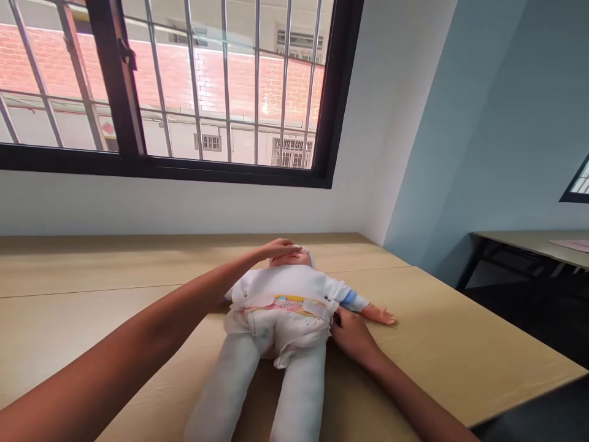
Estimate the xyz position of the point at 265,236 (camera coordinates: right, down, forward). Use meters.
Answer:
(-0.130, 0.097, 0.974)

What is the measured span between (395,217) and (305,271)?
546 millimetres

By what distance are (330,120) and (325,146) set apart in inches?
4.96

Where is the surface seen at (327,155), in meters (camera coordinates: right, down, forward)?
(0.143, -0.371, 0.837)

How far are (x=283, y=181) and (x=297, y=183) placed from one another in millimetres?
60

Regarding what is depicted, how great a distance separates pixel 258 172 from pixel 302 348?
77.2 cm

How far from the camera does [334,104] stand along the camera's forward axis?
2.494ft

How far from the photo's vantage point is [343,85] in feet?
2.365

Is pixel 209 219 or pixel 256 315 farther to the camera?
pixel 209 219

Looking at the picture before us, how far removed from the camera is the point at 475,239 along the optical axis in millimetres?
1200

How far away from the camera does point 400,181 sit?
731mm

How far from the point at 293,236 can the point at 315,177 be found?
1.224 feet

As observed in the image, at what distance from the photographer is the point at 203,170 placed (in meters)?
0.820

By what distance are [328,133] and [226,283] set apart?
80.8cm

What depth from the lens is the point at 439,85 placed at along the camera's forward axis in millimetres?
612

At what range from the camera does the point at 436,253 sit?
38.46 inches

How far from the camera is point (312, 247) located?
2.563 ft

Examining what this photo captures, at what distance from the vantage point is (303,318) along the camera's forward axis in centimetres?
30.1

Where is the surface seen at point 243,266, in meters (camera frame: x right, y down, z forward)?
(-0.082, 0.100, 0.345)
